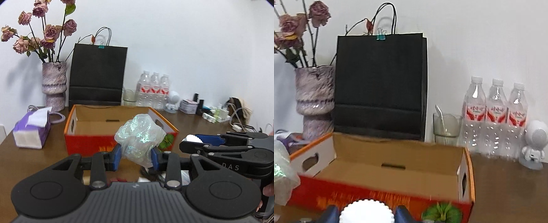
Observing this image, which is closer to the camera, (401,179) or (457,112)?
(401,179)

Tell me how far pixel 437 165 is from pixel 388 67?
0.279 meters

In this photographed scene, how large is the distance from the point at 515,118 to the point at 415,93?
28.9 centimetres

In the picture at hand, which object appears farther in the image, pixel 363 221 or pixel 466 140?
pixel 466 140

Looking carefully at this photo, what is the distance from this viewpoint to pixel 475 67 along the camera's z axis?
66.5 centimetres

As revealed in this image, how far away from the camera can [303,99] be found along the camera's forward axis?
25.42 inches

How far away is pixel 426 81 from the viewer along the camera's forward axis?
25.21 inches

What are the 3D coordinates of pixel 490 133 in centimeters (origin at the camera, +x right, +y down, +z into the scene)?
(23.1, 5.6, 64.5)

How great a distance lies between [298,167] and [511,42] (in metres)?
0.651

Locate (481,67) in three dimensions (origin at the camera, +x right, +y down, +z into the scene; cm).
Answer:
(21.2, -13.4, 66.1)

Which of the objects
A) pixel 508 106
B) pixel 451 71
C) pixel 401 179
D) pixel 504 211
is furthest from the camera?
pixel 451 71

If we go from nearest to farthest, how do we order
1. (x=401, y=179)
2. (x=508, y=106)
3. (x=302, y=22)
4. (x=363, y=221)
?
(x=363, y=221) → (x=401, y=179) → (x=302, y=22) → (x=508, y=106)

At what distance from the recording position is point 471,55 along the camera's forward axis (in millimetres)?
661

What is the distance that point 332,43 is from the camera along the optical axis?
0.732 metres

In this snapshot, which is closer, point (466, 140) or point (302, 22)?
point (302, 22)

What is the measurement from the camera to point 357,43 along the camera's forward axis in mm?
617

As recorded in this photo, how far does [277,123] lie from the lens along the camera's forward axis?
835 mm

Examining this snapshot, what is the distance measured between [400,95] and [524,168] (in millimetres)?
405

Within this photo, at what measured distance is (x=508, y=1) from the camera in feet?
1.985

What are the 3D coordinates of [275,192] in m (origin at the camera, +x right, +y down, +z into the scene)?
(-0.099, 0.058, 0.143)

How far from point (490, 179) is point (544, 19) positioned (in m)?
0.508

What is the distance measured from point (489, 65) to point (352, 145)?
0.450 m

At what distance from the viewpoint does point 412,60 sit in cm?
58.1
